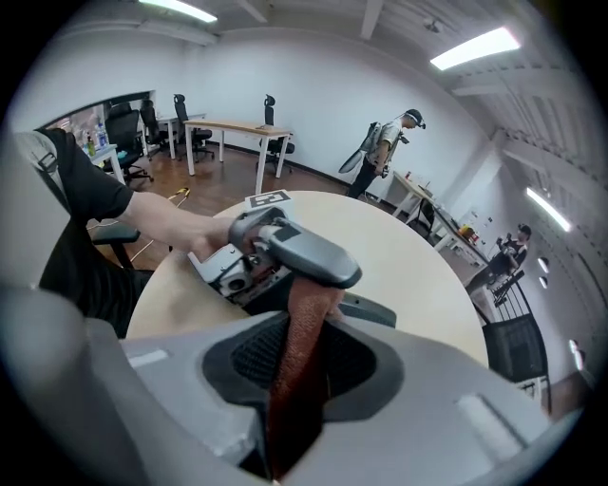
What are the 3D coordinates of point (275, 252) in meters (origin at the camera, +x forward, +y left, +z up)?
(0.134, 0.028, -0.009)

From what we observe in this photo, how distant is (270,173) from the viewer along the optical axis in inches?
91.69

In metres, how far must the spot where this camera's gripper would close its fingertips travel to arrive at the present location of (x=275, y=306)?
0.069

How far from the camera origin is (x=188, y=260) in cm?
20.4

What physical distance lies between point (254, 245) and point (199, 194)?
1.879 m

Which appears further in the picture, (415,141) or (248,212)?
(415,141)

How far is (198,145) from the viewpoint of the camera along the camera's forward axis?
6.495 feet

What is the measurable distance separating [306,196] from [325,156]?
8.976 feet

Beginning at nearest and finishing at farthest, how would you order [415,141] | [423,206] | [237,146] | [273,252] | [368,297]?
[273,252]
[368,297]
[423,206]
[415,141]
[237,146]

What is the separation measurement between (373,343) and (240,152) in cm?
355.6

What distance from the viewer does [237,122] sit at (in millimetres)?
1338

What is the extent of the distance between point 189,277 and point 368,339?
0.249m

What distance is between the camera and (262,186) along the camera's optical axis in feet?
6.428

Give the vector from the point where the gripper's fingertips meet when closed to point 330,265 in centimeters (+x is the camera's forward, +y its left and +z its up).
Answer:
(0.0, -2.6, 3.6)

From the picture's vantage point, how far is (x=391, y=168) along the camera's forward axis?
7.987 ft

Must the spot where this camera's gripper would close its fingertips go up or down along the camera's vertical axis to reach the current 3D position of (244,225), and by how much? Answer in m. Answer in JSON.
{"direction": "up", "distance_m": 0.072}

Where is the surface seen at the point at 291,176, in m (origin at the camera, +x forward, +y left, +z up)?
(2.498, 0.255, 1.227)

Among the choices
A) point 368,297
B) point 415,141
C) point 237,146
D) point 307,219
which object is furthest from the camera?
point 237,146

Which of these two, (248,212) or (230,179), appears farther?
(230,179)

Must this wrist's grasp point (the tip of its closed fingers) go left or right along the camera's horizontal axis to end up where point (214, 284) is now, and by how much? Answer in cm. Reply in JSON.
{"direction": "left", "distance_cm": 8.7}

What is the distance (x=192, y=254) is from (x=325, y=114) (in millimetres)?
3116

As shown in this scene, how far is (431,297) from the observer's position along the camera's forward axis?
327mm

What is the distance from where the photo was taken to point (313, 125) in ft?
7.489

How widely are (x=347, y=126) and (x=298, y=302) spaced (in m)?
3.111

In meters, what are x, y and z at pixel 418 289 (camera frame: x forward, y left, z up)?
(0.334, -0.323, -0.136)

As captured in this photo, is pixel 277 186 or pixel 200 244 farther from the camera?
pixel 277 186

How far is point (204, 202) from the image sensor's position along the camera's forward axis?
140.2cm
